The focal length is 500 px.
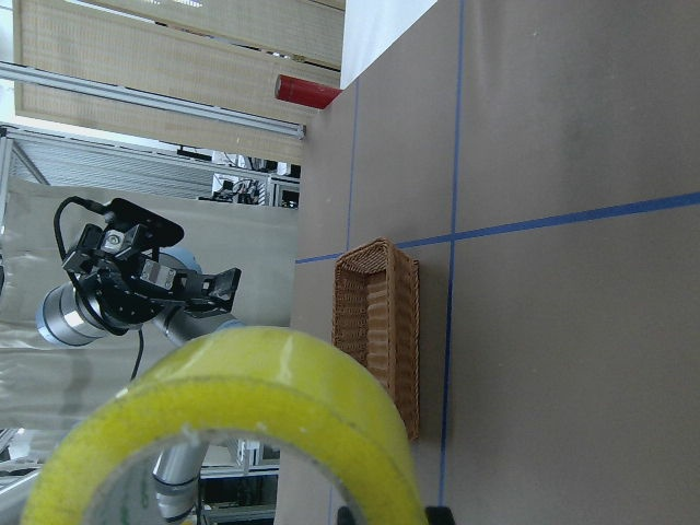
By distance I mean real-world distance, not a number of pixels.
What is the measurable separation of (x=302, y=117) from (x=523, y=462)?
122.2cm

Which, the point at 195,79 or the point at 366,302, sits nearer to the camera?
the point at 366,302

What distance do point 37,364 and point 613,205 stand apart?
72.78 inches

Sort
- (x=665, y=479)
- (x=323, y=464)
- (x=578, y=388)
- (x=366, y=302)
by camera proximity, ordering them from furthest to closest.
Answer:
(x=366, y=302) → (x=578, y=388) → (x=665, y=479) → (x=323, y=464)

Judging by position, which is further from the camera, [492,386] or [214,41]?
[214,41]

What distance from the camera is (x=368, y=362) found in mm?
939

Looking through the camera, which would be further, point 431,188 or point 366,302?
point 366,302

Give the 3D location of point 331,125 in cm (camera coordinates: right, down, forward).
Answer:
(-4.7, -34.6, 128.6)

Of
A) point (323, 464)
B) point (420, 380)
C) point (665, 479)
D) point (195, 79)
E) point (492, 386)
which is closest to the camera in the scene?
point (323, 464)

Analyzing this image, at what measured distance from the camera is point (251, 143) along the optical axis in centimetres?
197.5

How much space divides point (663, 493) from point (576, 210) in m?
0.272

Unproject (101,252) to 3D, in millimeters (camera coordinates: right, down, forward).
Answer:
(-249, -9, 504)

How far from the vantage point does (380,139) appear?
1.006 metres

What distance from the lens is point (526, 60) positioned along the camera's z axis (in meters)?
0.623

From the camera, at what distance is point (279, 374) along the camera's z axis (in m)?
0.130

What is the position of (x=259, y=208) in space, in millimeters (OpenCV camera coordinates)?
(-369, -214, 2059)

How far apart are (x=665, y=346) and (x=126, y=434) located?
44.4 centimetres

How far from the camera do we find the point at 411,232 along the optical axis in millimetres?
848

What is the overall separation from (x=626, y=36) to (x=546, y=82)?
0.348 ft

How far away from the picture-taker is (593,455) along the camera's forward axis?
0.481 meters

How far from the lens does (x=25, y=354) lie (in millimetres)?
1705

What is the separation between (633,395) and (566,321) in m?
0.101

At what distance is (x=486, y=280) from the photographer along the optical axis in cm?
65.6
